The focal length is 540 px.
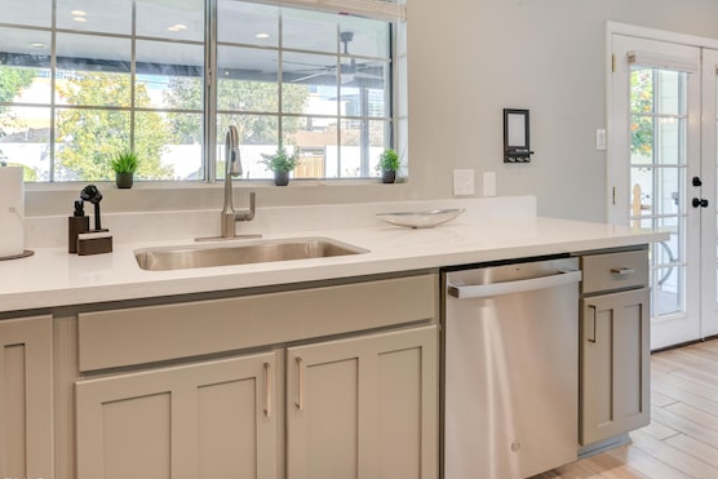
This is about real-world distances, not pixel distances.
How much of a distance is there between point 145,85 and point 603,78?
238 cm

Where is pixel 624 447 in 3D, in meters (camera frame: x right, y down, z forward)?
(1.09, 0.85, 2.20)

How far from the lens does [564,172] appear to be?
9.47 feet

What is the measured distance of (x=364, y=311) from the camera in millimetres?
1547

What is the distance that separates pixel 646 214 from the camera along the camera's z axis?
323 centimetres

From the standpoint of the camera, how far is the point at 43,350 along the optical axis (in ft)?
3.95

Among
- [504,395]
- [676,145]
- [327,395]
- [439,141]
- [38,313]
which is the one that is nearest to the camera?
[38,313]

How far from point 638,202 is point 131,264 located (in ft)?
9.45

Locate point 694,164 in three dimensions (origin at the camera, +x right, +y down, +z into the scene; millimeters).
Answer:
(2151, -481, 3427)

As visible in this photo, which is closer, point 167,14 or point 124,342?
point 124,342

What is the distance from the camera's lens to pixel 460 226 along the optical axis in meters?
2.41

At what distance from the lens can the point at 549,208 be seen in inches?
112

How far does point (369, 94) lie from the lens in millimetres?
2518

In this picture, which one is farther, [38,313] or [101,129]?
[101,129]

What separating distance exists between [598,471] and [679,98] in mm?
2475

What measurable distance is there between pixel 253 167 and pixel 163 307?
1095 mm

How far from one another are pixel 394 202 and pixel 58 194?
1.32m

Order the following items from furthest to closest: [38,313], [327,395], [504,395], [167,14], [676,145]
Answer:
[676,145], [167,14], [504,395], [327,395], [38,313]

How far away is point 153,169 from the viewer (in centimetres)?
212

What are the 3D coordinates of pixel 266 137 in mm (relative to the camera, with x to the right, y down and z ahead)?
(-397, -439, 2317)

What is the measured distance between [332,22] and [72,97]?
1126 millimetres

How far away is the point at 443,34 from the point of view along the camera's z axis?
2.50 m

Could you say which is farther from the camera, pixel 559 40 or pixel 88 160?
pixel 559 40
